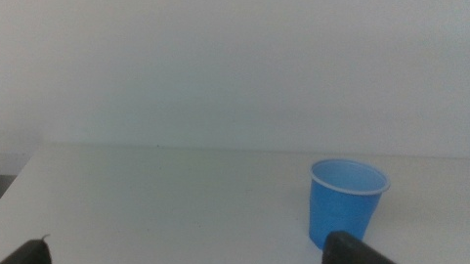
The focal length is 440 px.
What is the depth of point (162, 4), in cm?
56.3
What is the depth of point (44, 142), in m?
0.656
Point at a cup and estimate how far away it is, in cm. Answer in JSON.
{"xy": [346, 202], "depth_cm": 39.9}
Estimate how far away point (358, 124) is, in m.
0.640
